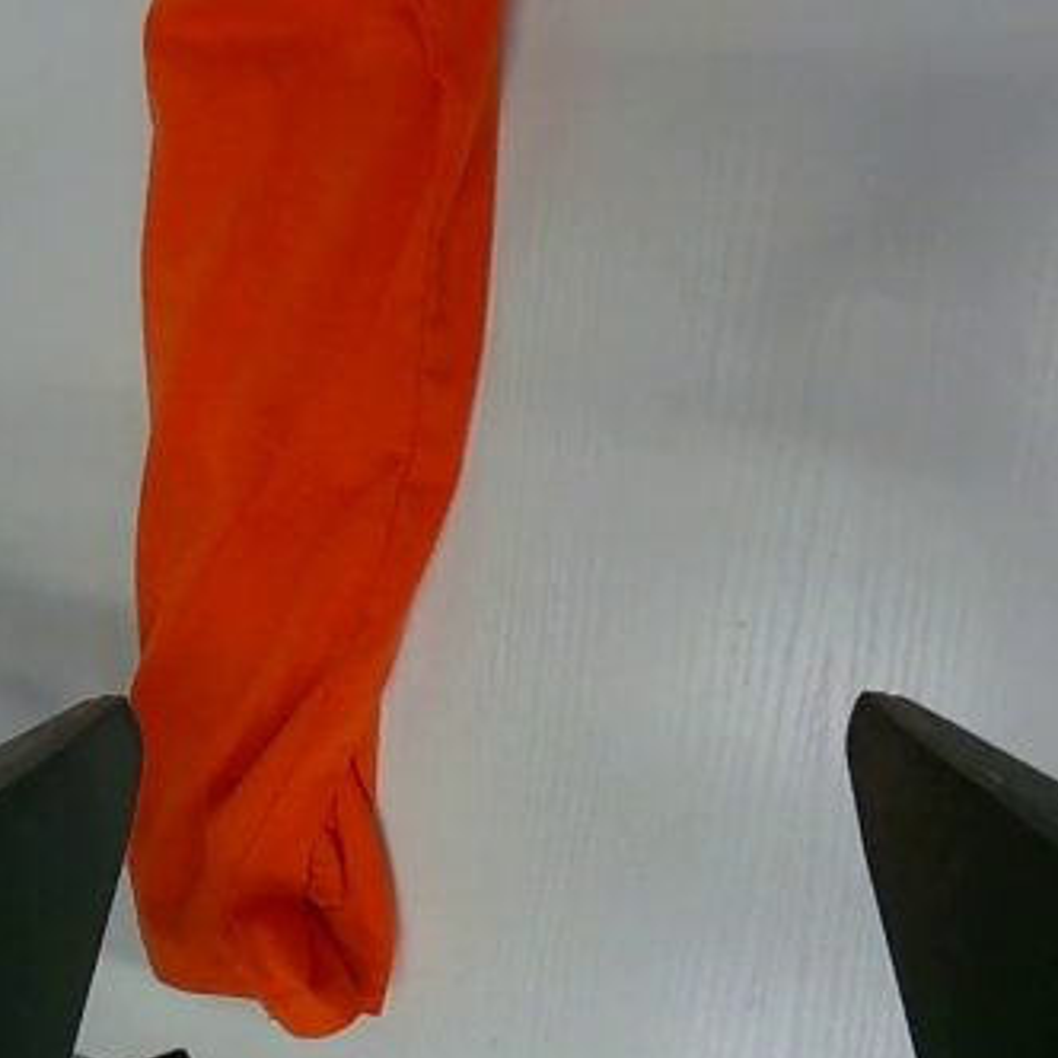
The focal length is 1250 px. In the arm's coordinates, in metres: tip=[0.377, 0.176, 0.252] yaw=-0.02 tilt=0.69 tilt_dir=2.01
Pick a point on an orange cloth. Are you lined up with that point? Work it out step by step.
Orange cloth: pixel (323, 30)
Spot straight below the gripper: (779, 423)
Error right in the picture ≈ -0.133 m
Error up in the picture ≈ 0.111 m
Picture right, in the arm's axes = (cos(yaw), sin(yaw)) = (cos(-0.02), sin(-0.02)) = (1.000, -0.020)
Picture up, in the arm's axes = (-sin(yaw), cos(yaw)) = (0.020, 1.000)
Move = error right × picture right + error up × picture up = -0.133 × (1.000, -0.020) + 0.111 × (0.020, 1.000) = (-0.131, 0.114) m
Target = tip + move = (0.377, 0.176) + (-0.131, 0.114) = (0.246, 0.290) m
Length of the move = √((-0.131)² + 0.114²) = 0.174 m
Lined up (within 0.02 m)? 0.174 ≥ 0.02, so no
